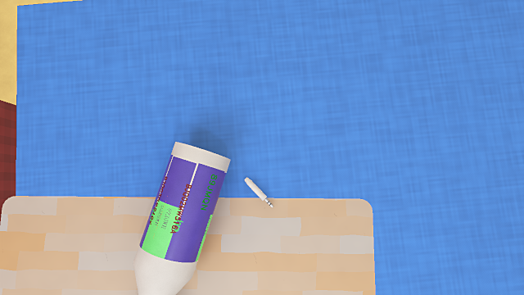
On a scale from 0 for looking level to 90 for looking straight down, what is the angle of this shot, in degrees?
83

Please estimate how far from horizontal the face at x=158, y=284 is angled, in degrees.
30

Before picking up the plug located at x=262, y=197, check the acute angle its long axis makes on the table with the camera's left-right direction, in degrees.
46

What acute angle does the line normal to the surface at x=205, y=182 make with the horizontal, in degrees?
55

